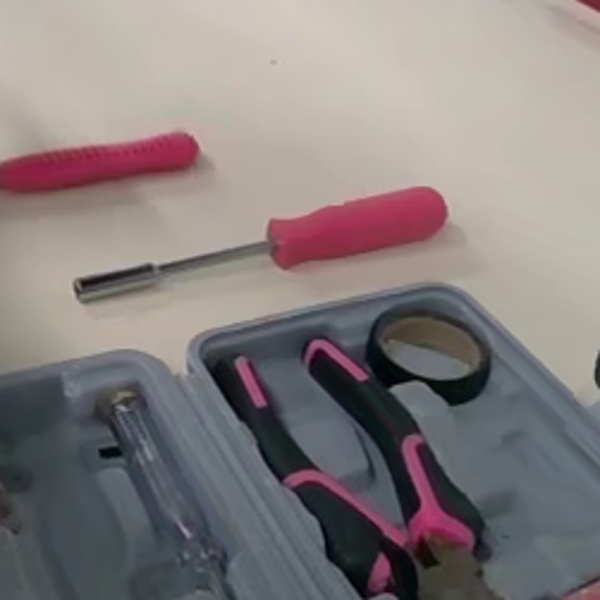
For the thin screwdriver at pixel (407,213) to reach the black tape roll at pixel (412,326), which vertical direction in the image does it need to move?
Options: up | down
Answer: down
In the robot's view, is the black tape roll at pixel (412,326) narrower than 9 cm?
Options: Yes | No
Answer: Yes
Toward the black tape roll at pixel (412,326), does the pliers at pixel (421,560) need to move up or down in the image?
Options: down | up
Answer: up
When the pliers at pixel (421,560) is moved over to the thin screwdriver at pixel (407,213), does it end up farther from the camera or closer to it?
Options: farther | closer
Answer: farther
